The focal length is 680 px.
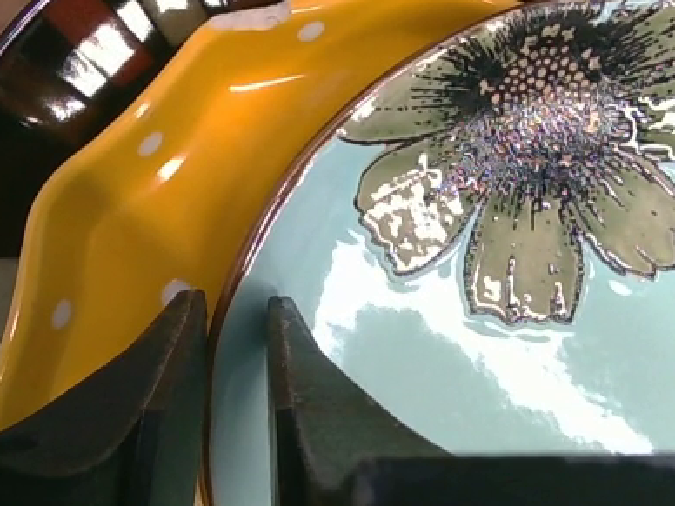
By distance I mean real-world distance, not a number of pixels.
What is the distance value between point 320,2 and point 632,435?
0.415ft

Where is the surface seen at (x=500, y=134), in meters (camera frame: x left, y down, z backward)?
(-0.037, -0.027, -0.158)

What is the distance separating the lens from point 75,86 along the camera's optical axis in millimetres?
142

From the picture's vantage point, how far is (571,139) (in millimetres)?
162

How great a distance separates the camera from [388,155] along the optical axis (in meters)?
0.152

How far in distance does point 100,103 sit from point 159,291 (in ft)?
0.145

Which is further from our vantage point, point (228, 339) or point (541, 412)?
point (541, 412)

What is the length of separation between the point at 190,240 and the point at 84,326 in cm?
3.0

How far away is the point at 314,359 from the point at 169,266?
0.060 meters

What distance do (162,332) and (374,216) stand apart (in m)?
0.059

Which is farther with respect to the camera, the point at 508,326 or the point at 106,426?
the point at 508,326

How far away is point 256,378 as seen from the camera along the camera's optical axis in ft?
0.483

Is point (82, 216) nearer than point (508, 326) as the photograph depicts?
Yes

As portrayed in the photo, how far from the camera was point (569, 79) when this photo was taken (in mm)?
157

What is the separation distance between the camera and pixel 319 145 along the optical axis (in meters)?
0.145

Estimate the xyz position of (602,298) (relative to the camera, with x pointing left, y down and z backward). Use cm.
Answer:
(-6.3, 1.0, -16.9)

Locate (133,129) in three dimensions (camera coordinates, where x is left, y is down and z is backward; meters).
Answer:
(0.043, -0.026, -0.138)

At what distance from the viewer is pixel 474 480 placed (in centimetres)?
3.4

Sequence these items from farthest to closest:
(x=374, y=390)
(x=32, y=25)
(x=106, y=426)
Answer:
(x=374, y=390)
(x=32, y=25)
(x=106, y=426)

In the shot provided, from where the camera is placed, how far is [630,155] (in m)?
0.165

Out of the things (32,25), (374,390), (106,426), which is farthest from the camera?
(374,390)

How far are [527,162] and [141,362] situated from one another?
0.102m

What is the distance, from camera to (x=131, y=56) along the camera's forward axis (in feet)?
0.473
